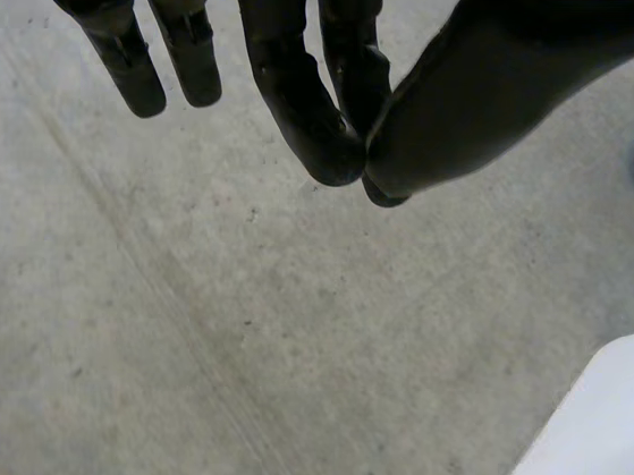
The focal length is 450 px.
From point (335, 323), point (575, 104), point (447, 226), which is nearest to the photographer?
point (335, 323)

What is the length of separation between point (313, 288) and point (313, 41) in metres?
0.575

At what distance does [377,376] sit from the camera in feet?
2.245

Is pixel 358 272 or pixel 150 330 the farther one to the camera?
pixel 358 272

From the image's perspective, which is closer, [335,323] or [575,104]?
[335,323]

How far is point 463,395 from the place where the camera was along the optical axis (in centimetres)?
72.1

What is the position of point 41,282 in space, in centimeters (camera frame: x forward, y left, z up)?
(58.5, 35.4, -5.8)

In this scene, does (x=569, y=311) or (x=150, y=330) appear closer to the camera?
(x=150, y=330)

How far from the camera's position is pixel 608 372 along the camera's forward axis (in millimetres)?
759

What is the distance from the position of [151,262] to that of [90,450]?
24.4cm

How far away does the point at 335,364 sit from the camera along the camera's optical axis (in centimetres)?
67.1

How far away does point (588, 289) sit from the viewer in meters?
0.924

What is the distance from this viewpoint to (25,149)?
651 millimetres

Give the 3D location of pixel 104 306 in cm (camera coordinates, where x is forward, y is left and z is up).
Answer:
(59.9, 28.0, -9.1)

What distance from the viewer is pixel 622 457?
0.563 m

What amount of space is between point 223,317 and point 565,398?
620mm

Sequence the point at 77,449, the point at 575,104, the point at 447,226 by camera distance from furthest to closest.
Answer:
1. the point at 575,104
2. the point at 447,226
3. the point at 77,449

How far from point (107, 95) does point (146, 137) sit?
3.83 inches

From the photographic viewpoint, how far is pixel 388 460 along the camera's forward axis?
63.6 centimetres

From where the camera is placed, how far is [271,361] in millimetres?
643

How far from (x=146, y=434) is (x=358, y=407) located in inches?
11.36

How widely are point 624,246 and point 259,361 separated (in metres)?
0.918

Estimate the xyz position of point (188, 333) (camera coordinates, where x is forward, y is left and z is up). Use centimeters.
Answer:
(62.0, 17.5, -13.2)
